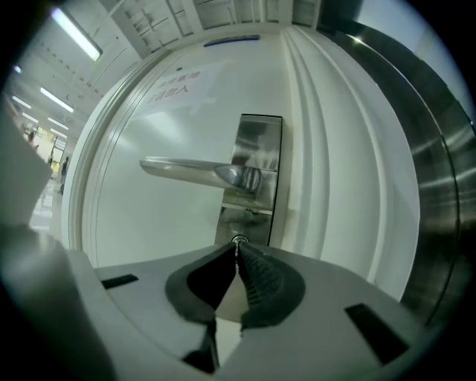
- need width of the lever handle
Answer in cm. A rough figure will do. Tell me briefly.
- I'd put it at 2 centimetres.
